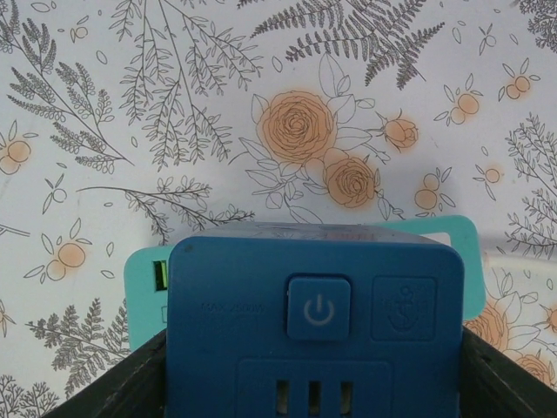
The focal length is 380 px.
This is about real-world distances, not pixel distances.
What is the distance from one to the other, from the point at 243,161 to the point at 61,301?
0.111 m

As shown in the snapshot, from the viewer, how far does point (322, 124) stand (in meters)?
0.201

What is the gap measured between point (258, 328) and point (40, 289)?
0.160 meters

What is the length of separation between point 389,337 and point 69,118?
0.621 feet

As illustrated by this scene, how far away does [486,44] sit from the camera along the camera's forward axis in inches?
8.28

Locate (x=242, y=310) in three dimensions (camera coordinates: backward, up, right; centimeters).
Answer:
(-7.4, -2.0, -0.7)

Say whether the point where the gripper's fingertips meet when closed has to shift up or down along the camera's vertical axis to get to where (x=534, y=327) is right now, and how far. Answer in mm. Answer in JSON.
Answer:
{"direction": "down", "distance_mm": 32}

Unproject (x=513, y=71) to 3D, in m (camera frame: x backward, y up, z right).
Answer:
(-0.210, 0.080, 0.138)

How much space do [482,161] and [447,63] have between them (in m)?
0.060

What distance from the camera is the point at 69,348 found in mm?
186

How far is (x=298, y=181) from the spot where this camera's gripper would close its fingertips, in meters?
0.114

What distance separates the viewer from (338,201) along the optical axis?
0.198 meters

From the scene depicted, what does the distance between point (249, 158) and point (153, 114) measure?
0.176 feet

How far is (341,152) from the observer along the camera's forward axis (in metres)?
0.201

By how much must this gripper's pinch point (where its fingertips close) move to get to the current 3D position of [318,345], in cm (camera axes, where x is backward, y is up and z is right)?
(2.2, 0.8, 0.0)

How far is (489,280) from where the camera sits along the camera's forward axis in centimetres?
19.9

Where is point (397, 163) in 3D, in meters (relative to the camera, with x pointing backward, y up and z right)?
(-0.202, 0.025, 0.065)

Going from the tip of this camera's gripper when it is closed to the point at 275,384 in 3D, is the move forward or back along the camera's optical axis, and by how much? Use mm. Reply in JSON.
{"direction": "back", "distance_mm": 21}

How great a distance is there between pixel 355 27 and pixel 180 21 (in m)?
0.095

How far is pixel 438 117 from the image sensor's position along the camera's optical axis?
20.5 cm

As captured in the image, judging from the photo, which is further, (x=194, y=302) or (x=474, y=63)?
(x=474, y=63)

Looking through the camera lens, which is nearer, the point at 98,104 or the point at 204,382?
the point at 204,382

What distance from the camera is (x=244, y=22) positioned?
0.203 metres

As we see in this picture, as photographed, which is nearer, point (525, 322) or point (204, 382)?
point (204, 382)

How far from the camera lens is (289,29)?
205 mm
